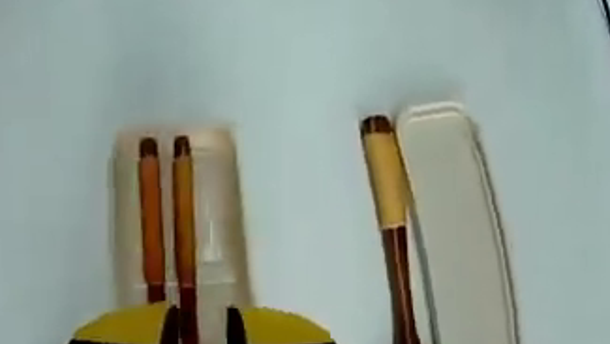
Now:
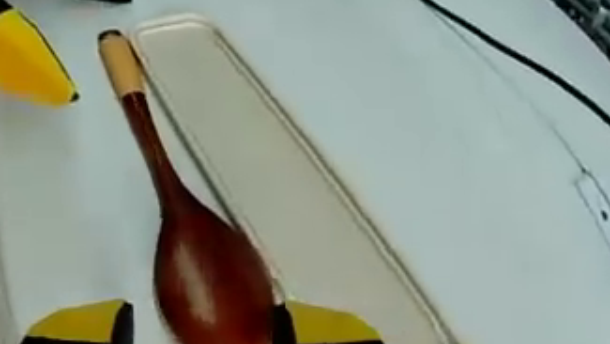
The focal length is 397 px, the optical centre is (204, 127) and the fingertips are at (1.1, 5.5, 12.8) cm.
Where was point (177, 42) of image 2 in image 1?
[435, 137]
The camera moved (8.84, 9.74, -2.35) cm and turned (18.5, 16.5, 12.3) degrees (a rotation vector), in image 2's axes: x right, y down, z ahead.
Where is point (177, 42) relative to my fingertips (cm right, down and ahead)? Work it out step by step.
Match in image 1: (435, 137)
Lens distortion: noticeable, but triangulation still works here
Without the rotation = (435, 137) rotated by (-18.5, -16.5, -12.3) degrees = (317, 226)
Disparity in y = 226 - 42 = 184 px
Pixels from centre = 226 - 127 = 99 px
Depth = (focal length * move down - pixels from centre * move ahead) / disparity = (397 * 9.74 - 99 * (-2.35)) / 184 = (3866.78 - (-232.65)) / 184 = 4099.43 / 184 = 22.3 cm
Right of the camera ≈ -1.6 cm
Down from the camera ≈ -4.9 cm
Offset = (right, down, depth) - fingertips = (-1.6, -4.9, 22.3) - (1.1, 5.5, 12.8) = (-2.7, -10.4, 9.5) cm
Would closing now pinch that exact spot? no
